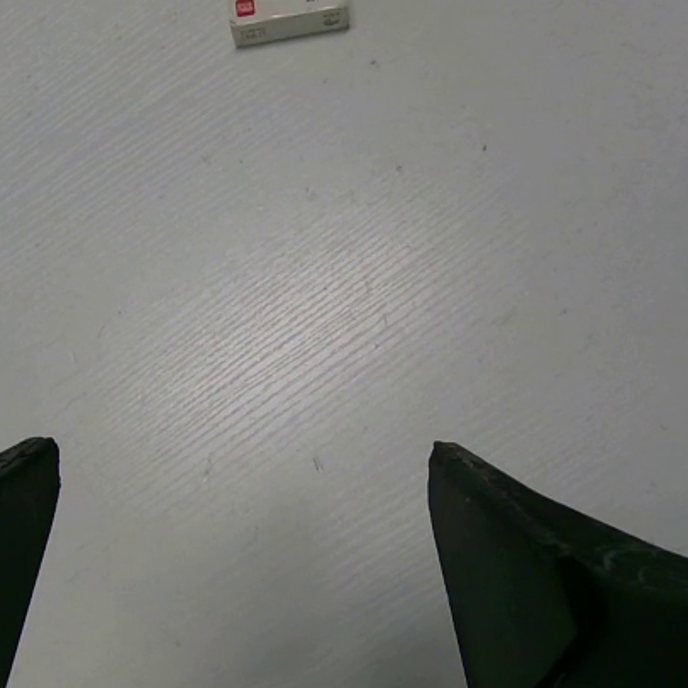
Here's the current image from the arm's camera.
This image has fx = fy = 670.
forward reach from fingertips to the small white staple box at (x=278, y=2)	246 millimeters
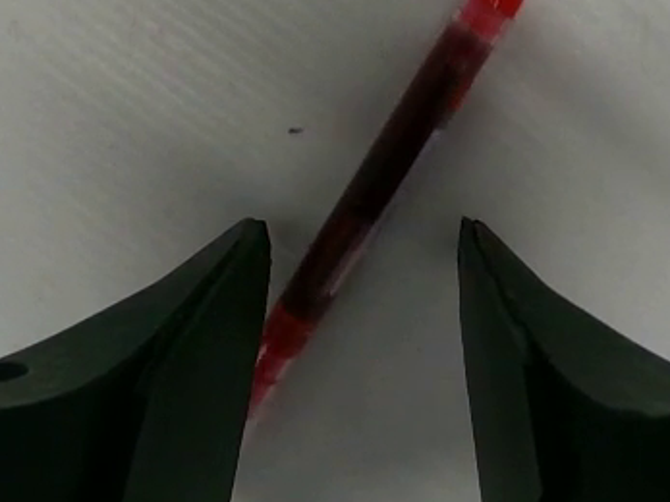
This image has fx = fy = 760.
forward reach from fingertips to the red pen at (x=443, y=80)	15 millimeters
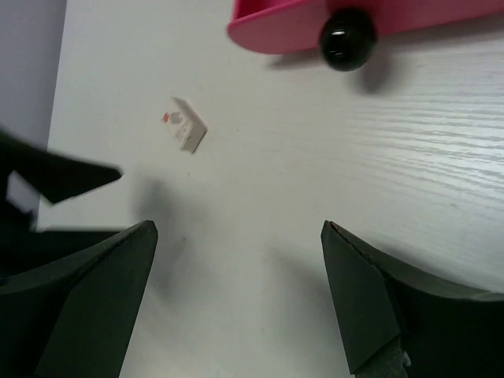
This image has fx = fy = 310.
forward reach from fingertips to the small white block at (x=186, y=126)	156 millimeters
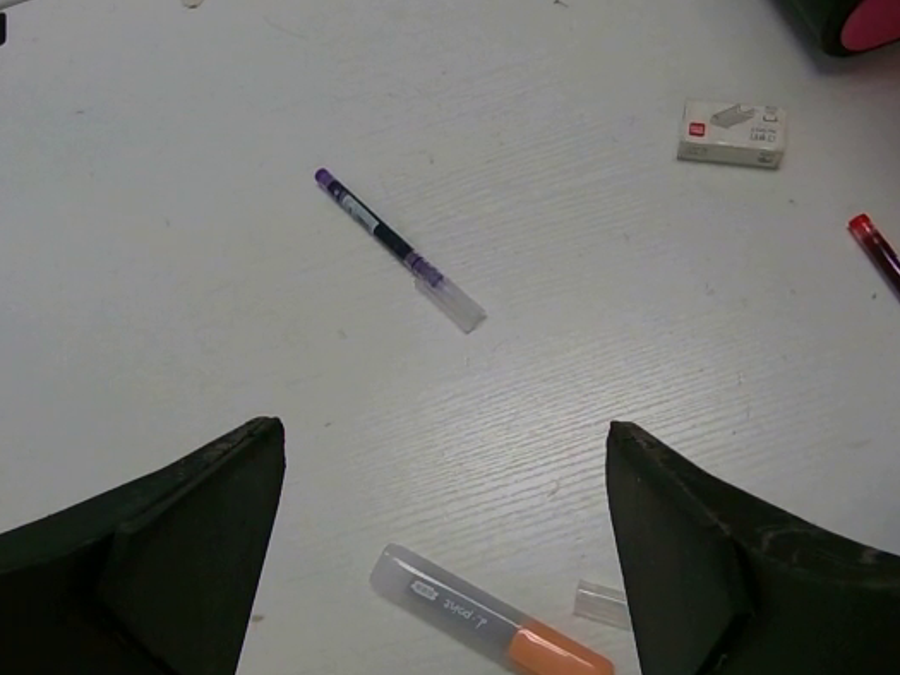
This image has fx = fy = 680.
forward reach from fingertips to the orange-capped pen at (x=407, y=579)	41 millimeters
